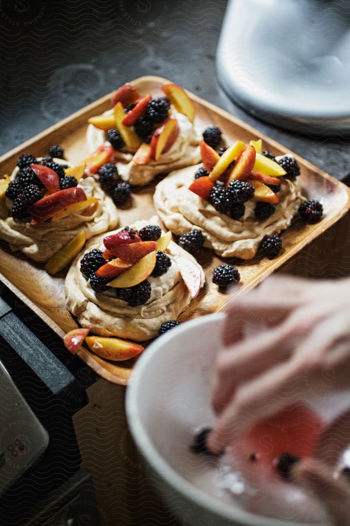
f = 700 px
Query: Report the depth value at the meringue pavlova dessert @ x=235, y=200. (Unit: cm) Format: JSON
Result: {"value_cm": 63.3}
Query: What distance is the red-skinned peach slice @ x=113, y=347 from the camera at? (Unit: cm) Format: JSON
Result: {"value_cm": 56.2}
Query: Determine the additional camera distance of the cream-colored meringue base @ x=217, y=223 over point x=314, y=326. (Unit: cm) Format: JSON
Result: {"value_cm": 19.2}
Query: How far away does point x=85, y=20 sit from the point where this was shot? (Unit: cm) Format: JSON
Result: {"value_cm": 57.9}
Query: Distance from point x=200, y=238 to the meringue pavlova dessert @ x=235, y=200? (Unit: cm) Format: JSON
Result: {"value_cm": 4.8}
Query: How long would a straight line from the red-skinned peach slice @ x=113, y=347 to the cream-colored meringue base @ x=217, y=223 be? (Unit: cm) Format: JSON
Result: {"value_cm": 16.5}
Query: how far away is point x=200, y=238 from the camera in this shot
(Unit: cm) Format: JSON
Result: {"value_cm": 64.6}
